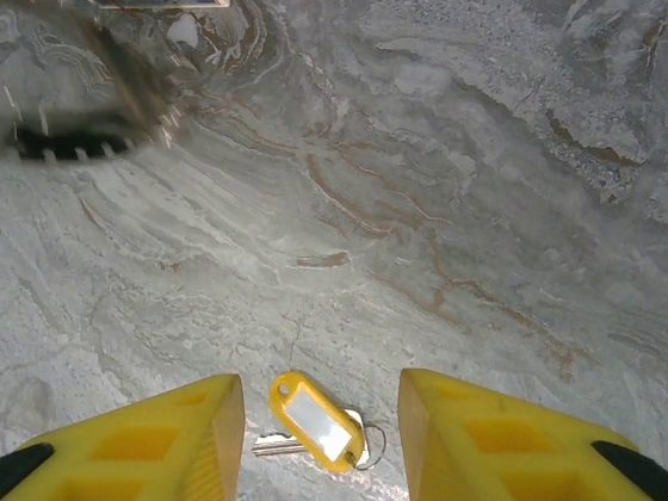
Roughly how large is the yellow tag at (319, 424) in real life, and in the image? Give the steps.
True span ≈ 4.8 cm
Endpoints: (275, 380), (356, 461)
Span in the image = sqrt((356 - 275)^2 + (461 - 380)^2) = 115 px
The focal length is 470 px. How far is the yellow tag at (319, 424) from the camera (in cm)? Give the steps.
Distance = focal length * true span / span in the image = 470 * 4.8 / 115 = 19.6 cm
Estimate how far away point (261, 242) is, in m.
0.221
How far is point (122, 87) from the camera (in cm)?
26.0
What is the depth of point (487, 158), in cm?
19.5
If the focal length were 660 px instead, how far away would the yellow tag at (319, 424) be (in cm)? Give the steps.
Distance = focal length * true span / span in the image = 660 * 4.8 / 115 = 27.5 cm
